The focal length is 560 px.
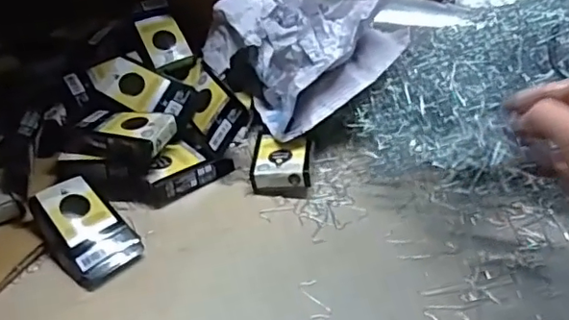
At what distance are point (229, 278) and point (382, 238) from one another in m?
0.134

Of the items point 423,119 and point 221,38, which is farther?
point 221,38

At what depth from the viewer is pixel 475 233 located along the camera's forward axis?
0.489m

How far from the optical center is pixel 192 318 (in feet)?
1.381

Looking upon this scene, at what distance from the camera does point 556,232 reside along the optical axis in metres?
0.492

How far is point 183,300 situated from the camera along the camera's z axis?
432mm

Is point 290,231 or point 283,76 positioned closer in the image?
point 290,231

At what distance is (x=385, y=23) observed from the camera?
0.663m

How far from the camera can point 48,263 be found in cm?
46.2

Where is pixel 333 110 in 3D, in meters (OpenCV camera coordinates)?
(0.046, -0.048, 0.544)

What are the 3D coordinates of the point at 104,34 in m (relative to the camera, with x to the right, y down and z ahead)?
(-0.199, -0.139, 0.590)

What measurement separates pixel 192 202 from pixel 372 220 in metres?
0.163

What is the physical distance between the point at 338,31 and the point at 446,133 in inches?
6.37

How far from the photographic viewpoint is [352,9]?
0.595 metres

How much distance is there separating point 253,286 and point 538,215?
9.98 inches

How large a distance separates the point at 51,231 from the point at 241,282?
0.554 ft

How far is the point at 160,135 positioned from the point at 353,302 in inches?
8.63

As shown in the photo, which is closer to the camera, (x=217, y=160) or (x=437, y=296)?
(x=437, y=296)

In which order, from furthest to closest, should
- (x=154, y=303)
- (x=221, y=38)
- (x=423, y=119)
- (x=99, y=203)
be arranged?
(x=221, y=38) → (x=423, y=119) → (x=99, y=203) → (x=154, y=303)

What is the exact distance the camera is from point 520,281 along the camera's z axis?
1.489 feet

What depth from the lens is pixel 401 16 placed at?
668 millimetres

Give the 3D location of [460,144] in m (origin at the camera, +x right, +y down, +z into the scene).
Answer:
(0.150, -0.014, 0.500)

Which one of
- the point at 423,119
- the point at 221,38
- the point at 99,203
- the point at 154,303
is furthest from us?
the point at 221,38
